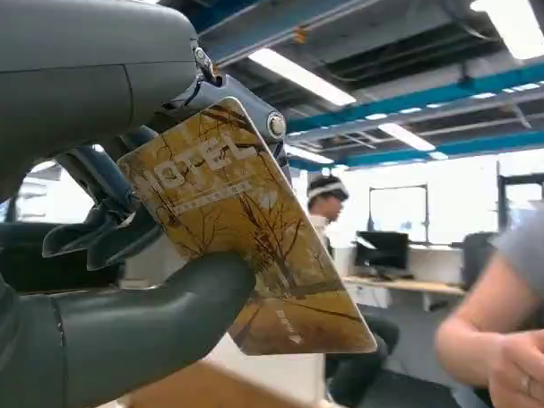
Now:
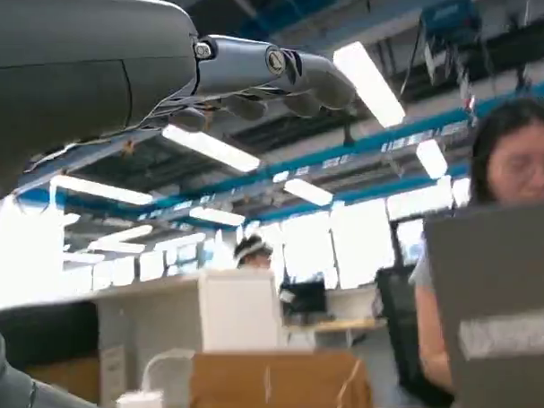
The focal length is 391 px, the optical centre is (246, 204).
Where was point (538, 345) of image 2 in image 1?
out of view
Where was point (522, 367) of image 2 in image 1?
out of view
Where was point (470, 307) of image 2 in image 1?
out of view
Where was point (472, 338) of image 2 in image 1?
out of view
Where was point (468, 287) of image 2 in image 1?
out of view
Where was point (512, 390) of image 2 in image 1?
out of view
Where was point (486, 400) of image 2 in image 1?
out of view
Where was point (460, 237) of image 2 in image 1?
out of view
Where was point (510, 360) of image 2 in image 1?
out of view
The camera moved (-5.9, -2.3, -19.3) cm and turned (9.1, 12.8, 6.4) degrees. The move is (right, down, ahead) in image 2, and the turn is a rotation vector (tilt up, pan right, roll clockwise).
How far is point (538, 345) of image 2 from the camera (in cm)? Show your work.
Same point in image 1: out of view, so can't triangulate
Depth ~ 31.6 cm
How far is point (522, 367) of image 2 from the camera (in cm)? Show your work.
Same point in image 1: out of view, so can't triangulate
Depth ~ 32.0 cm
